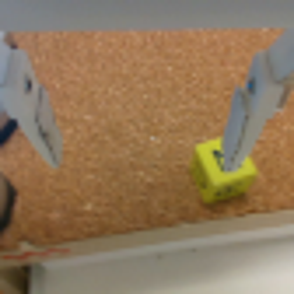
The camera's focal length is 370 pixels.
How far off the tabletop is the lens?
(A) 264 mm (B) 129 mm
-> (A)
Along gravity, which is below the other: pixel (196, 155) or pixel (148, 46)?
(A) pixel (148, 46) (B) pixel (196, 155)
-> (A)
